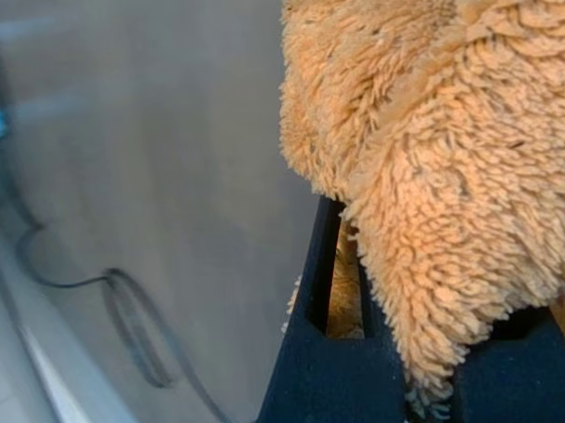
Input: Determine whether the spot at (155, 204) or the spot at (206, 185) is closer to the camera.
Output: the spot at (206, 185)
Input: How far does the camera sit from the spot at (204, 217), in centimetres? Roughly is fine.
Output: approx. 54 cm
Input: Need depth of the spot at (26, 416) from the camera. Give it in centimetres. Roughly is fine.
Output: approx. 223 cm
Input: How far from the camera would you say the spot at (43, 233) is, in centimetres? Roughly is fine.
Output: approx. 116 cm
Input: How far back from the lens is the spot at (117, 214), in centimetres? Roughly is fine.
Output: approx. 74 cm
Input: distance from camera to the spot at (95, 213), in centimetres? Roughly is fine.
Output: approx. 83 cm
